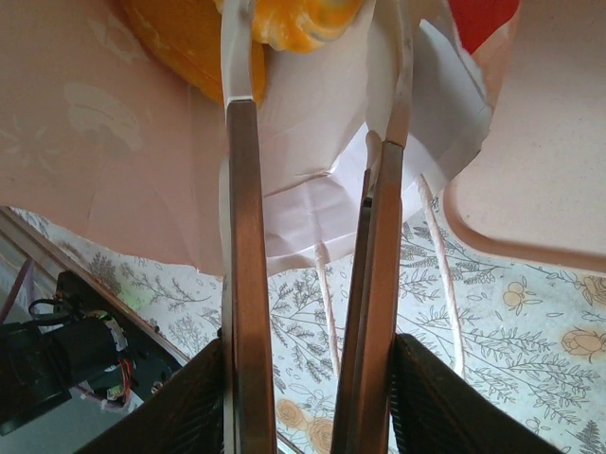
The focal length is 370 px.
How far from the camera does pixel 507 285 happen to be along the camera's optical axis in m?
0.233

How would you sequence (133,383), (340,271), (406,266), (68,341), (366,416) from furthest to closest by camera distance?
(133,383) > (68,341) > (340,271) > (406,266) > (366,416)

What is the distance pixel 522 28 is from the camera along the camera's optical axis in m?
0.205

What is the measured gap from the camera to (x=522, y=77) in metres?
0.208

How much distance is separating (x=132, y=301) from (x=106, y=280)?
46 mm

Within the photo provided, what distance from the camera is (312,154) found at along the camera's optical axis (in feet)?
0.757

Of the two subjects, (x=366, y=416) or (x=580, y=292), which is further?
(x=580, y=292)

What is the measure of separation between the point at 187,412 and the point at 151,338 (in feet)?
1.234

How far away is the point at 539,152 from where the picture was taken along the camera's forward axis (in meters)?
0.211

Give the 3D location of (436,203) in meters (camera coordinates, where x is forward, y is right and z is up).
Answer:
(0.242, 0.087, 0.018)

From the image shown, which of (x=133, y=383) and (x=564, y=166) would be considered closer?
(x=564, y=166)

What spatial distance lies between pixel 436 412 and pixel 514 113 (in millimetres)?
205

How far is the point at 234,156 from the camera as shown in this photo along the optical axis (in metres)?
0.093

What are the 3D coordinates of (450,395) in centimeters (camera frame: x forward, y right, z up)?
(6.2, 2.5, -2.8)

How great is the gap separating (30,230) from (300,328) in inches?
15.89

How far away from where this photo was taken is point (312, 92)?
229 millimetres

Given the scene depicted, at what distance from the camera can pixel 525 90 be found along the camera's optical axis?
20.9cm
